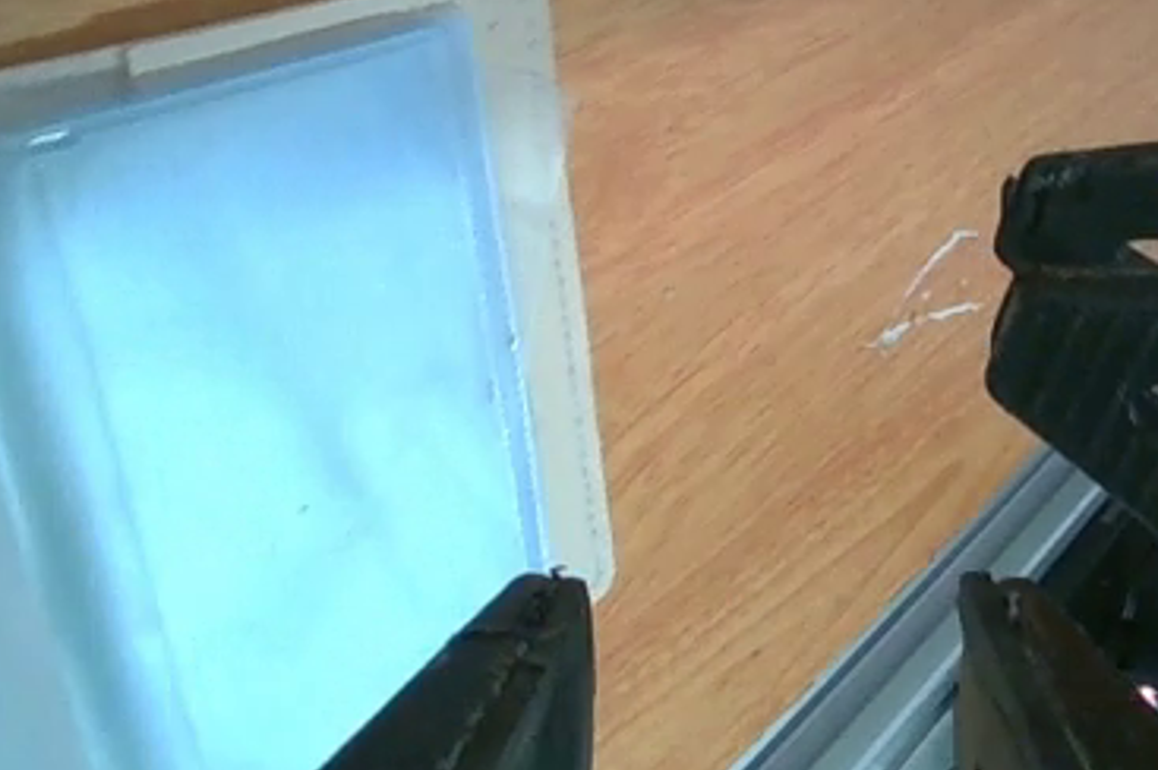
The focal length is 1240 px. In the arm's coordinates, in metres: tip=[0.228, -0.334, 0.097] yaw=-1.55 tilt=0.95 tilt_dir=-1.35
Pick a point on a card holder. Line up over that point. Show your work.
Card holder: at (244, 373)
Going straight down, the gripper lands at: (198, 371)
Gap right in the picture ≈ 0.005 m
Gap up in the picture ≈ -0.003 m
Picture right, in the arm's axes = (cos(yaw), sin(yaw)) = (cos(-1.55), sin(-1.55)) = (0.021, -1.000)
Picture up, in the arm's axes = (-sin(yaw), cos(yaw)) = (1.000, 0.021)
Move = gap right * picture right + gap up * picture up = 0.005 * (0.021, -1.000) + (-0.003) * (1.000, 0.021) = (-0.003, -0.005) m
Target = tip + move = (0.228, -0.334) + (-0.003, -0.005) = (0.225, -0.339) m
Length of the move = sqrt((-0.003)^2 + (-0.005)^2) = 0.006 m
Already lined up (within 0.02 m)? 0.006 < 0.02, so yes
